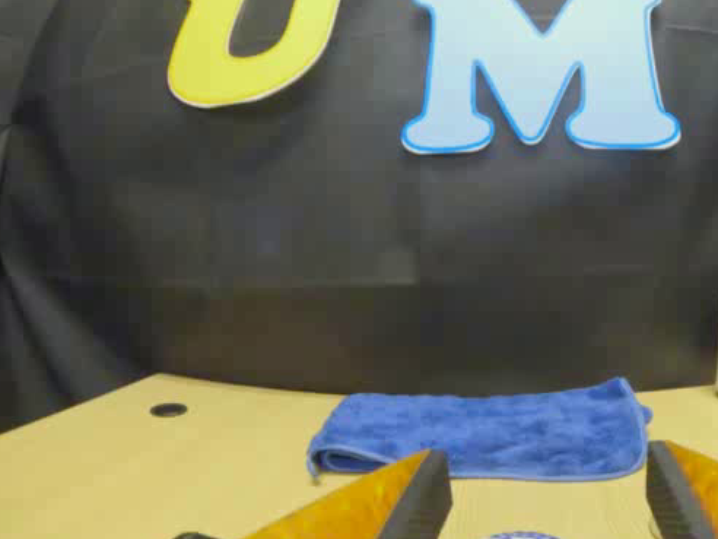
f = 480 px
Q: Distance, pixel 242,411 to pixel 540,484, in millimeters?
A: Roughly 424 millimeters.
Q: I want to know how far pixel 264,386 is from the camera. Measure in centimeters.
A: Roughly 73.0 centimeters.
